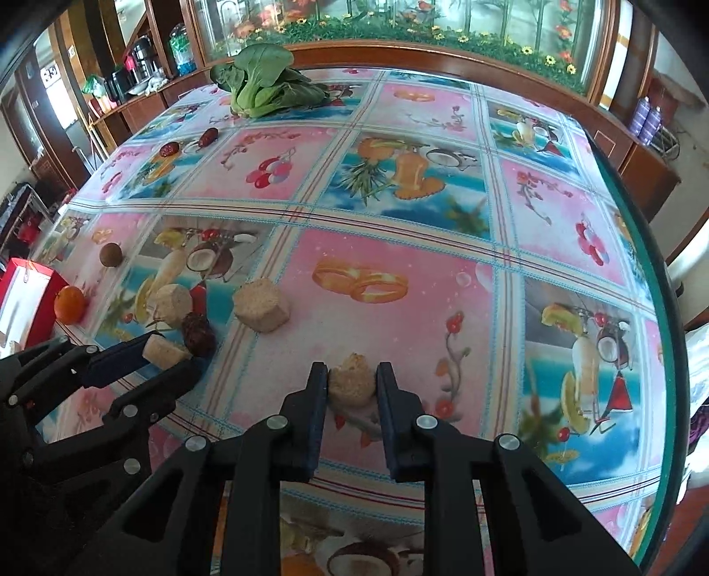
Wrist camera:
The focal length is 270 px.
At what distance from the camera does the surface at x=149, y=327 appear? 144 mm
How far apart are the surface at x=197, y=352 and the surface at x=423, y=141 in real space, point to point? 256 mm
the depth at the surface at x=197, y=352? 125 mm
Which would the camera see as farther away: the surface at x=423, y=141 or the surface at x=442, y=190? the surface at x=423, y=141
Give the depth of the surface at x=410, y=349 relative to the camera. 133 mm
I'd like the distance from the camera to the surface at x=313, y=385. 100 mm
How far is the surface at x=453, y=323 from the surface at x=313, y=385? 81 mm
